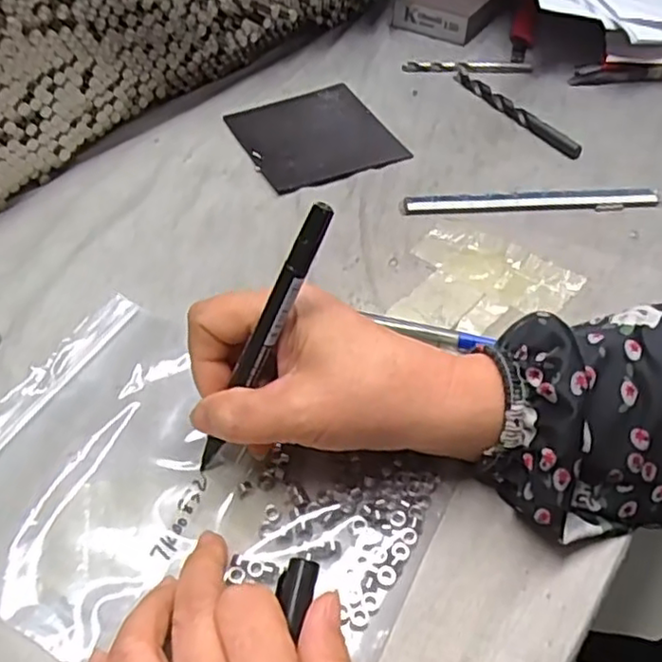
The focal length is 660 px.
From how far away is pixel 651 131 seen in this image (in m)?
0.463

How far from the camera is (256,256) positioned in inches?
15.01

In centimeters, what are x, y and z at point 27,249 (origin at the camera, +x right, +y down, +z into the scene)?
(-17.8, -4.8, 38.4)

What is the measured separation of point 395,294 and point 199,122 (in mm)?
209

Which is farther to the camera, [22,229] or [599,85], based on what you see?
[599,85]

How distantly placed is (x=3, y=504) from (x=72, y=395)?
5.7 cm

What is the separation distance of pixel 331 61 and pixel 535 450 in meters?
0.393

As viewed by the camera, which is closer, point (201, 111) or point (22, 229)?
point (22, 229)

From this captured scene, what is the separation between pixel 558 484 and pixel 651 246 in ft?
0.681

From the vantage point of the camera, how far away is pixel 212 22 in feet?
1.498

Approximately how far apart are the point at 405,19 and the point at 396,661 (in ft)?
1.637

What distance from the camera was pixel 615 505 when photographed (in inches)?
10.44

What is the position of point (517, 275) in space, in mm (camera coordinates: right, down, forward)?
(105, -31, 370)

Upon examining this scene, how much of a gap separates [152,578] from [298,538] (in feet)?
0.196

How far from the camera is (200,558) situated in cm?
24.8

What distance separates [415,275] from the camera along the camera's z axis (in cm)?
37.1

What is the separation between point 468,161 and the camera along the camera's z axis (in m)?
0.439

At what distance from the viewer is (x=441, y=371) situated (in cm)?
25.3

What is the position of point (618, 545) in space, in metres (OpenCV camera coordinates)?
(0.118, 0.088, 0.269)

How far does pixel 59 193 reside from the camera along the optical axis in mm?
417

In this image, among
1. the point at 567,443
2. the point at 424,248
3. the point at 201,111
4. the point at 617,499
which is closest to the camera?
the point at 567,443

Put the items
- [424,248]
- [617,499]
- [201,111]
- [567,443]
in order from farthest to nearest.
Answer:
1. [201,111]
2. [424,248]
3. [617,499]
4. [567,443]
